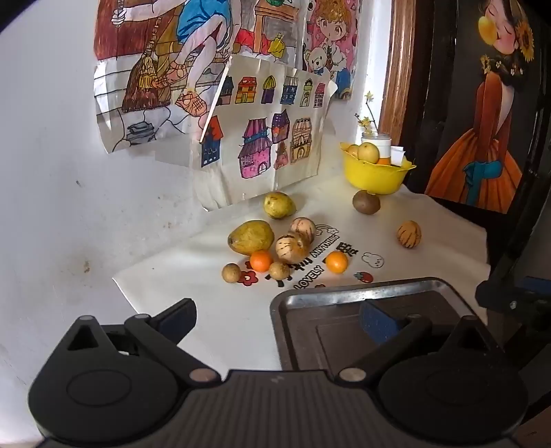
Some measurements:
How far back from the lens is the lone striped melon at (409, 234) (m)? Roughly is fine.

approximately 0.44 m

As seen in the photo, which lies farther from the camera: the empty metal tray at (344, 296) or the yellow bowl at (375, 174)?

the yellow bowl

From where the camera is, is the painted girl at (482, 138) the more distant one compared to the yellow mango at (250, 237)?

yep

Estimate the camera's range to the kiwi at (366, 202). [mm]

approximately 533 mm

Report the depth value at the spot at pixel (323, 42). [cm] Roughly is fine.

approximately 45 cm

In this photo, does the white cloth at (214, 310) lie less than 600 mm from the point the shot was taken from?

yep

